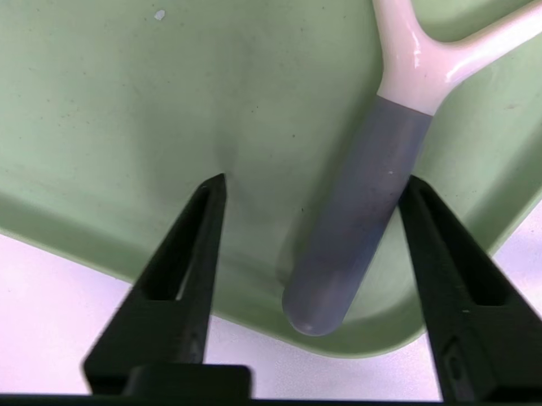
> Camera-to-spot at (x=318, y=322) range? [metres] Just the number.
0.120
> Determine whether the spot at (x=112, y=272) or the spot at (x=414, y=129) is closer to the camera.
spot at (x=414, y=129)
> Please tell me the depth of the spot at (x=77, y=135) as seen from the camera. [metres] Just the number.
0.116
